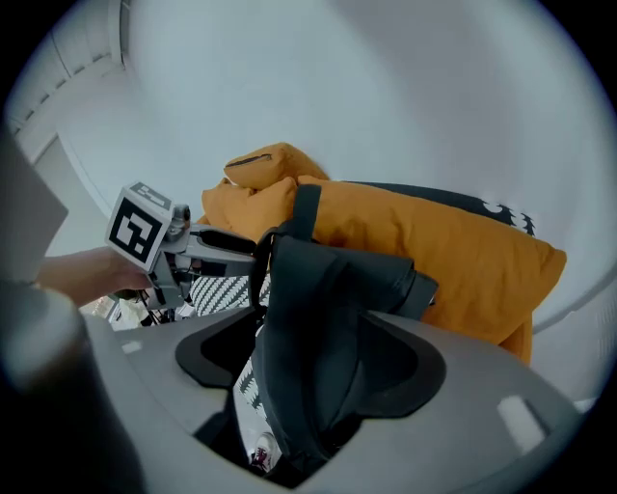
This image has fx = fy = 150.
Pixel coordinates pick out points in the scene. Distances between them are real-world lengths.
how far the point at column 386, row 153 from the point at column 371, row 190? 5.4 inches
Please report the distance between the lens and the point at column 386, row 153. 10.9 inches
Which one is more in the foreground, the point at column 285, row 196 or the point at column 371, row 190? the point at column 371, row 190
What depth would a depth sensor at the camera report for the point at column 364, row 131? 10.5 inches
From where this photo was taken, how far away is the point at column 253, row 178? 15.5 inches
